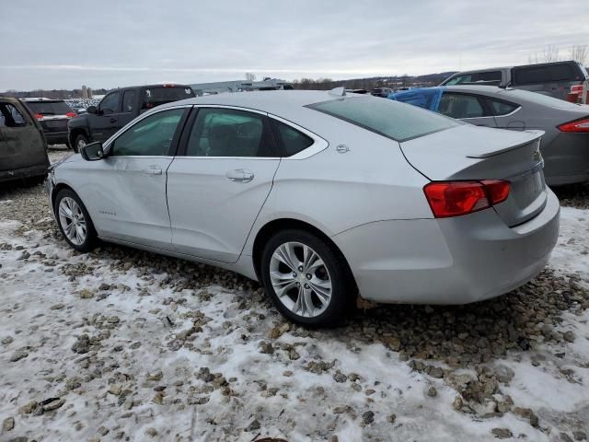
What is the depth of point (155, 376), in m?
2.714
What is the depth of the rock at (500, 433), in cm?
212.7
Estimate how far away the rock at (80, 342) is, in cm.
304.9
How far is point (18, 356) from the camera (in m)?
2.977
